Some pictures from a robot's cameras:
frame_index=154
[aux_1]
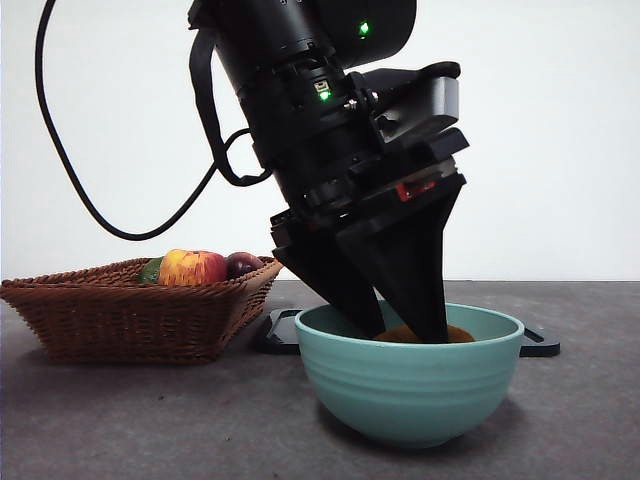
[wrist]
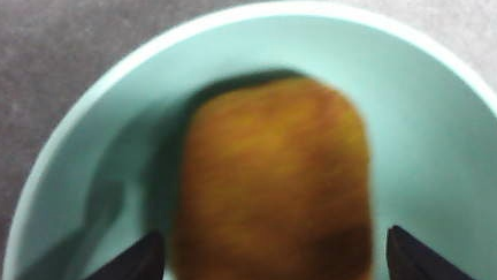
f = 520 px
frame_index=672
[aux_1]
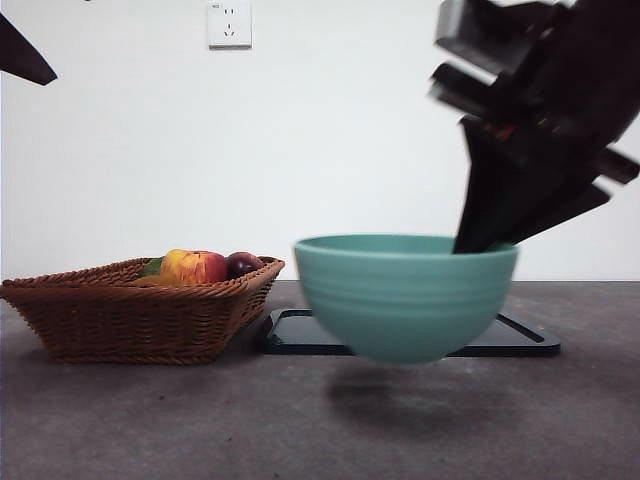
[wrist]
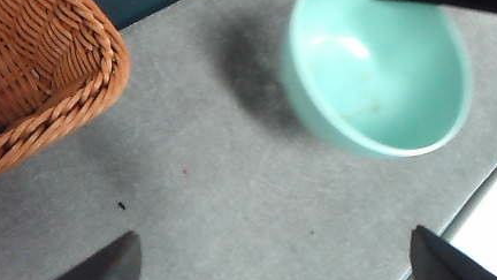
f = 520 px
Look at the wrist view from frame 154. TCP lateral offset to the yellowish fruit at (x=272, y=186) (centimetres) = left 0.2
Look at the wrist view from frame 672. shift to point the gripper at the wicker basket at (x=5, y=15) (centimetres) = left 16.0 and up 2.0
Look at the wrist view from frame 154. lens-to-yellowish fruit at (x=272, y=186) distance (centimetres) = 12.0
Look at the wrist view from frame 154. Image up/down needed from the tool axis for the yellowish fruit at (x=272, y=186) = up
